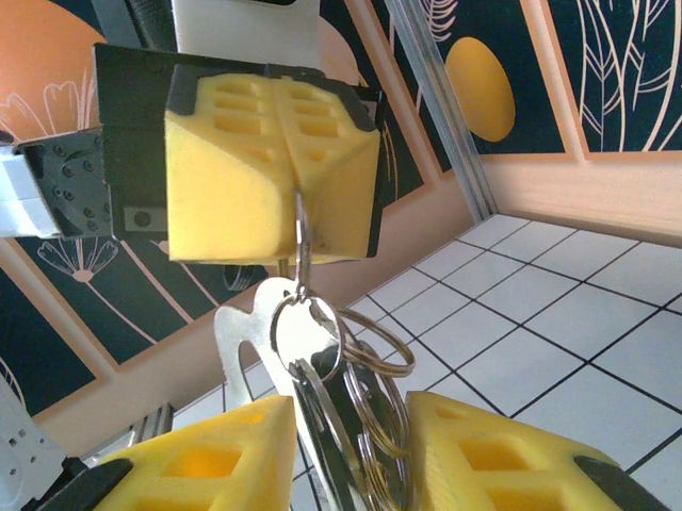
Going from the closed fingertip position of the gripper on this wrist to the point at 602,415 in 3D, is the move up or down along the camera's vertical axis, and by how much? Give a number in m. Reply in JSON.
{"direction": "down", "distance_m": 0.100}

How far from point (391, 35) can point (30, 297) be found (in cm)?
75.8

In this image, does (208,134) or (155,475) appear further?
(208,134)

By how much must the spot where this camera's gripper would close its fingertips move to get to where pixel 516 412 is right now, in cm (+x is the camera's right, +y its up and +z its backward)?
(16.8, -11.4, -31.2)

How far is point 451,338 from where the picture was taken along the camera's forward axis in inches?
21.75

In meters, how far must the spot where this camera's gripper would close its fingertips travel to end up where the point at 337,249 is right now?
0.04

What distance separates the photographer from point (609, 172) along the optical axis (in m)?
0.56

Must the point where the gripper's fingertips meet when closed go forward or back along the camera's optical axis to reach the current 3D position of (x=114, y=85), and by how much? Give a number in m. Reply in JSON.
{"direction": "forward", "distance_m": 0.037}

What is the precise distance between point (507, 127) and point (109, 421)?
2.836ft

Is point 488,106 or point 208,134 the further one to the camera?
point 488,106

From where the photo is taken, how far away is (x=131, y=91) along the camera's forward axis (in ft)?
0.44

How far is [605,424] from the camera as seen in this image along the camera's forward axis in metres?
0.35

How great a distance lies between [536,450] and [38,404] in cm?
88.1

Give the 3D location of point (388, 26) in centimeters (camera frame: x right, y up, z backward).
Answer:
(8.5, 41.6, -74.4)

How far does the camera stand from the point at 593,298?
1.604ft

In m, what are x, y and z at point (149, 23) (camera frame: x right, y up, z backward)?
(-0.088, 0.109, -0.193)

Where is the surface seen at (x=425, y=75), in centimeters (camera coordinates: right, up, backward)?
(15.4, 33.6, -76.1)

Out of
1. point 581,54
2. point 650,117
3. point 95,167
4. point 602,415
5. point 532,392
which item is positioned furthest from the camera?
point 581,54

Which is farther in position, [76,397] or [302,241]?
[76,397]

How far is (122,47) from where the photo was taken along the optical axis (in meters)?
0.13

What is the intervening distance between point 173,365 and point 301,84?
74.0cm

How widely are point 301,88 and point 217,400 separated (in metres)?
0.67

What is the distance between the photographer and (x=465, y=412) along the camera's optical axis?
78 millimetres

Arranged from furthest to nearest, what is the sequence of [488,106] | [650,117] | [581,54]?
[488,106], [581,54], [650,117]

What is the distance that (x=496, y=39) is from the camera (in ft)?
2.00

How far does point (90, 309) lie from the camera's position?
0.71m

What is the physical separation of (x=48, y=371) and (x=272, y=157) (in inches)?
32.09
